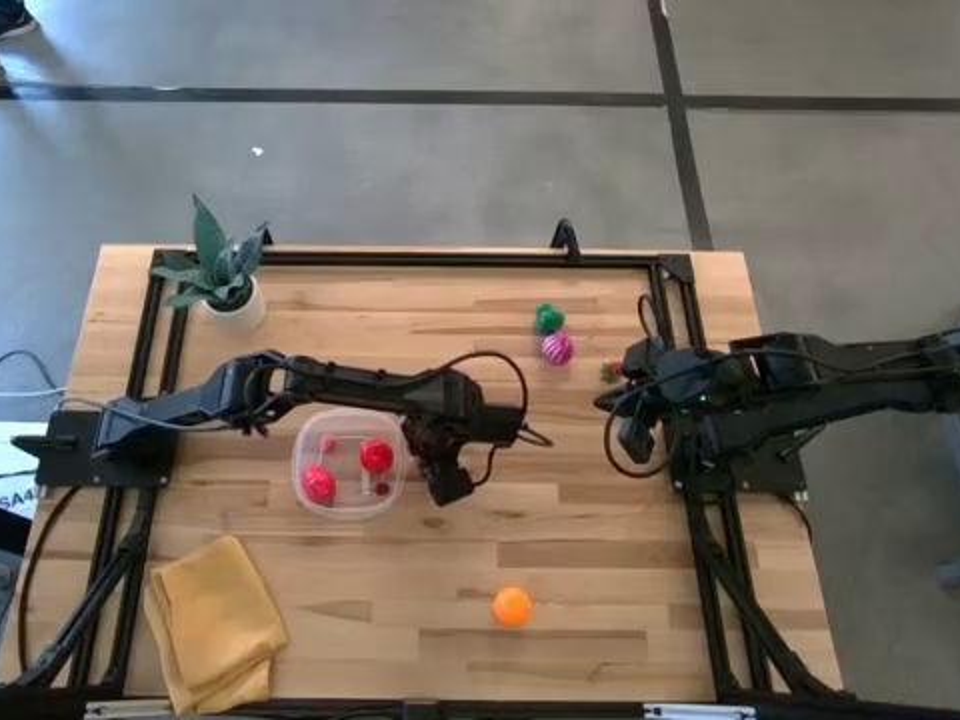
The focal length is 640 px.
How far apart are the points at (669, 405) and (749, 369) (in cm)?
10.9
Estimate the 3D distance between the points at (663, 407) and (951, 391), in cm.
32.2
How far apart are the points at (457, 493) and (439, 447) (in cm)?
8.0
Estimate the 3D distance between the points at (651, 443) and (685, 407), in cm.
6.0
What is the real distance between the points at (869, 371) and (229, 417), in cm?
73.5
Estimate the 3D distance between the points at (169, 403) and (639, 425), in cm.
61.0
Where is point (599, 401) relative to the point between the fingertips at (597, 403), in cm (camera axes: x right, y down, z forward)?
-0.1, -0.4, -1.3
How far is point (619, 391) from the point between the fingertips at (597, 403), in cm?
4.3
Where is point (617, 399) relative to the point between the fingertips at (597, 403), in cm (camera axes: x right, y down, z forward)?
1.5, -0.8, -4.1
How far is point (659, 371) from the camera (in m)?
0.775
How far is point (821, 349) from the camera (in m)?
0.699
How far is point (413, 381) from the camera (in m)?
0.785
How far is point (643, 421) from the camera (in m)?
0.779
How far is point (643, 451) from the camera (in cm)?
77.3
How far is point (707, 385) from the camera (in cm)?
67.9
